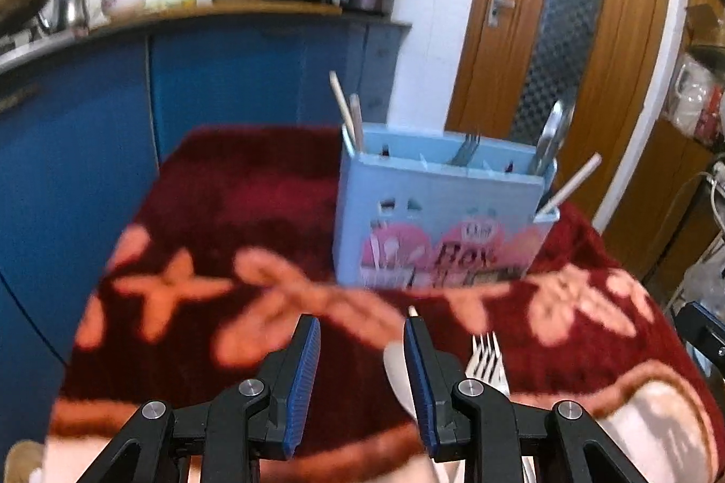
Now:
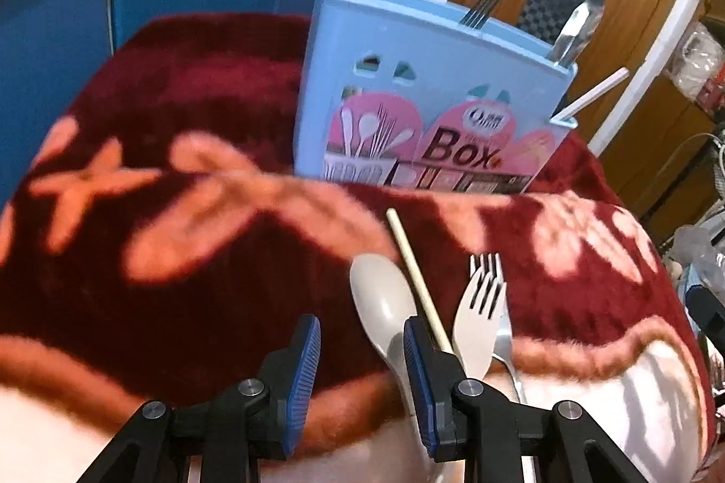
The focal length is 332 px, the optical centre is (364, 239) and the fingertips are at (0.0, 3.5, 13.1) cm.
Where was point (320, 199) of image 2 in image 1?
[358, 303]
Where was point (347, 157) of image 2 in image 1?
[377, 270]
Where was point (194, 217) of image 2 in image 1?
[265, 320]
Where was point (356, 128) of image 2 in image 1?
[382, 250]
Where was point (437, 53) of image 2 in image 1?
[436, 192]
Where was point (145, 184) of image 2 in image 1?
[221, 293]
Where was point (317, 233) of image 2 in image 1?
[358, 329]
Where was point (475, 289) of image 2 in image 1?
[477, 362]
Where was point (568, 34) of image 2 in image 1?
[547, 135]
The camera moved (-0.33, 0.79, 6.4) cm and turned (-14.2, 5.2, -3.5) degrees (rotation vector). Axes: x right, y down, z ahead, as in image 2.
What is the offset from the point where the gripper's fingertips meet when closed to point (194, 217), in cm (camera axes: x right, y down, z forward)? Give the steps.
Same point in image 1: (265, 320)
Lens distortion: too large to triangulate
Depth by eye ≈ 15.2 cm
Right of the camera ≈ -8.6 cm
Down from the camera ≈ -1.1 cm
From the fingertips = (right, down, depth) - fingertips = (-8.6, -1.1, 15.2) - (0.0, 3.5, 13.1) = (-8.6, -4.6, 2.1) cm
Between the fingers? no
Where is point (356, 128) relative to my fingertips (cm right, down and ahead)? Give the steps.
Same point in image 1: (382, 250)
Lens distortion: too large to triangulate
Depth by eye ≈ 16.9 cm
Right of the camera ≈ -0.5 cm
Down from the camera ≈ -5.8 cm
From the fingertips = (right, down, depth) - fingertips = (-0.5, -5.8, 16.9) - (0.0, 3.5, 13.1) = (-0.5, -9.3, 3.8) cm
Between the fingers? no
